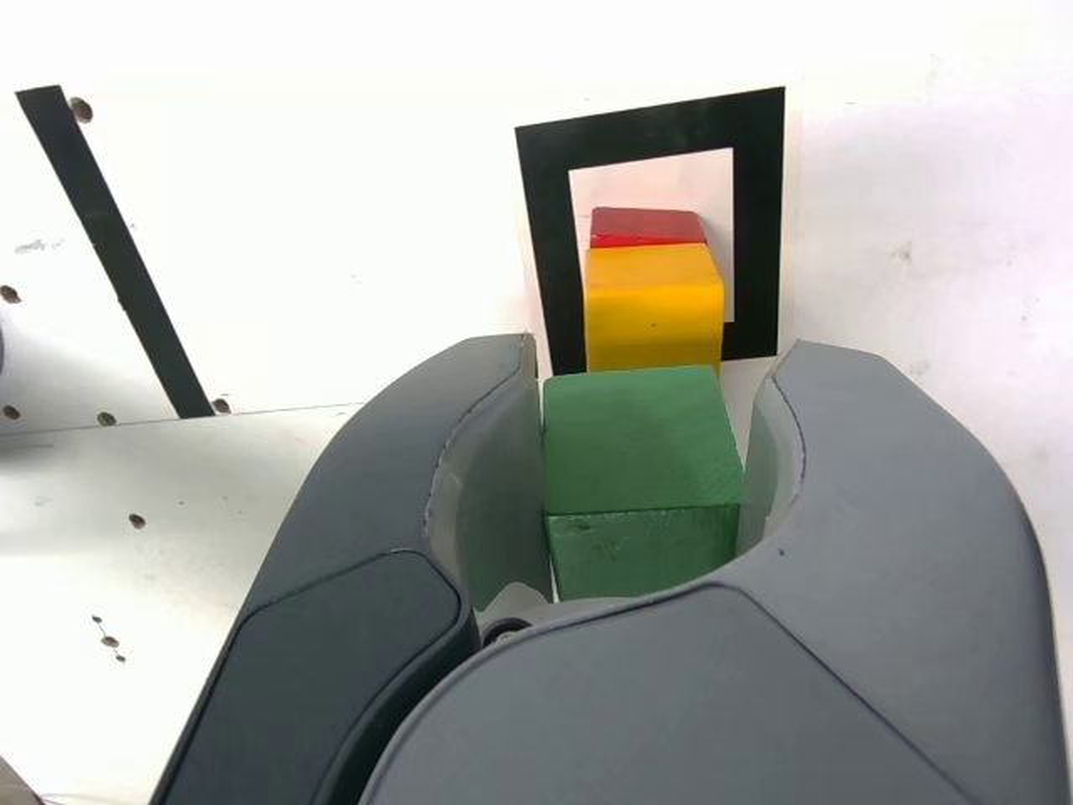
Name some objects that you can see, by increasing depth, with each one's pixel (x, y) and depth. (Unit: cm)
1. yellow block: [661, 306]; 19.4 cm
2. red block: [611, 227]; 24.2 cm

